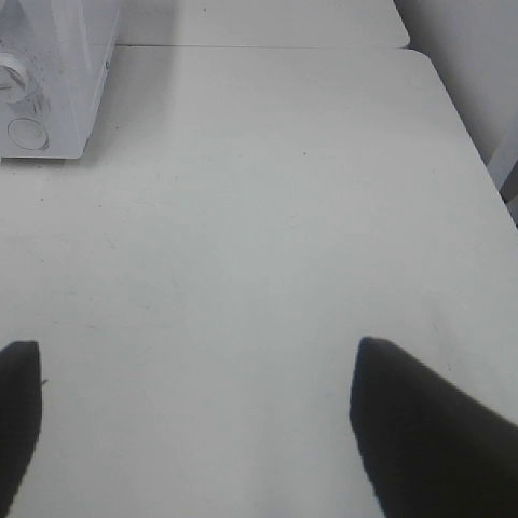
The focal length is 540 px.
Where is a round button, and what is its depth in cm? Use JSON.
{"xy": [28, 134], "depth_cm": 50.3}
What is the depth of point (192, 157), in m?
0.553
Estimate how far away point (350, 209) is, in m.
0.502
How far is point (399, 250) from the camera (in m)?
0.468
